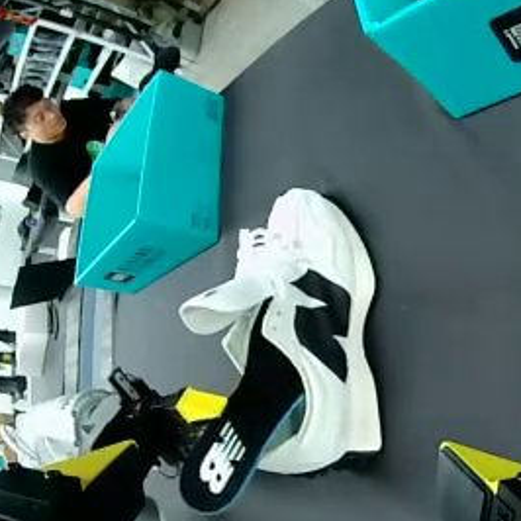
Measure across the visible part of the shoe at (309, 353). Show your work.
Actual span ≈ 24.3 cm
Edge pixels: (248, 232), (360, 454)
Span in pixels = √((360 - 248)² + (454 - 232)²) = 249 px
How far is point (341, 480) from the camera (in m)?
0.388
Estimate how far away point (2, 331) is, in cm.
334.5
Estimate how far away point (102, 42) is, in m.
2.527
